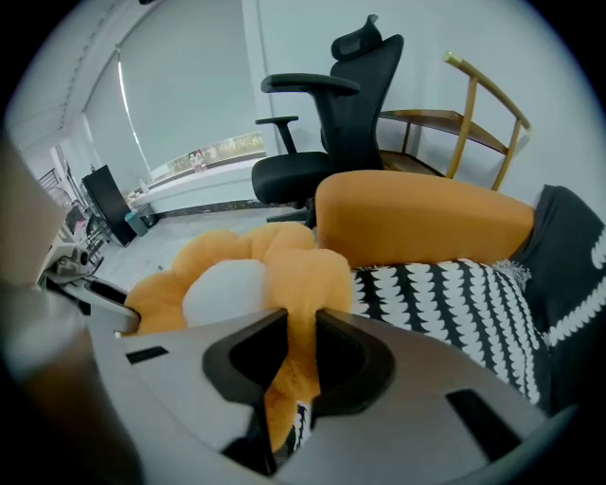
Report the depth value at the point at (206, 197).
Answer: 125 centimeters
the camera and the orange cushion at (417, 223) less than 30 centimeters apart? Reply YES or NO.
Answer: YES
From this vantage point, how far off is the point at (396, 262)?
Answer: 21 centimeters
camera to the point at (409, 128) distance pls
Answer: 60 centimeters
